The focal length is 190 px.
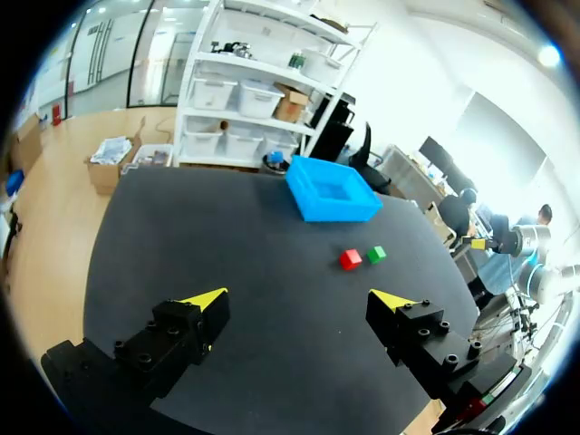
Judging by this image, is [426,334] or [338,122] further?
[338,122]

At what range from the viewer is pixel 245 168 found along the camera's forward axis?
161.9cm

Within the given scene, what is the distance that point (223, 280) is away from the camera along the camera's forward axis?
0.265 metres

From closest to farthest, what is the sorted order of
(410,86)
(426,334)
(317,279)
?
(426,334), (317,279), (410,86)

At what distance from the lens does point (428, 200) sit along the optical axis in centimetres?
241.2

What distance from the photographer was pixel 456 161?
226.9 centimetres

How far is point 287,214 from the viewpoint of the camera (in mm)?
421

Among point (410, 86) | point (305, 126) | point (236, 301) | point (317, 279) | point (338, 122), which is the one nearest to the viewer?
point (236, 301)

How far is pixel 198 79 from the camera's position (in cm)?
83.8

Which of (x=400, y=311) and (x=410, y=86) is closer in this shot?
(x=400, y=311)

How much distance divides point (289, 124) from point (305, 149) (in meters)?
0.342

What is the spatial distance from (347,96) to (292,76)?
0.763 metres

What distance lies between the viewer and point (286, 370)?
0.679 ft

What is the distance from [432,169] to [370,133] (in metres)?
2.019

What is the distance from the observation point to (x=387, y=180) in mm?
1626

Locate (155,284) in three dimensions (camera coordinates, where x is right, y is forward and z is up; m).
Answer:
(-0.203, 0.206, -0.089)

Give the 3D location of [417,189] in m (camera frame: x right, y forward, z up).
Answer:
(1.902, 2.600, 0.512)

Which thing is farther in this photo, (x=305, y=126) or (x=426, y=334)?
(x=305, y=126)

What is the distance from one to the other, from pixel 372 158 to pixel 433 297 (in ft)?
6.829

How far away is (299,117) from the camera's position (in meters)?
1.376

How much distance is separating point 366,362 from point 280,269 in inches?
9.07

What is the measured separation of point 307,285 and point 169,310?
0.900ft

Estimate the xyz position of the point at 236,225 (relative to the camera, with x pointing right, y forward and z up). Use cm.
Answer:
(-11.3, 34.2, -0.6)
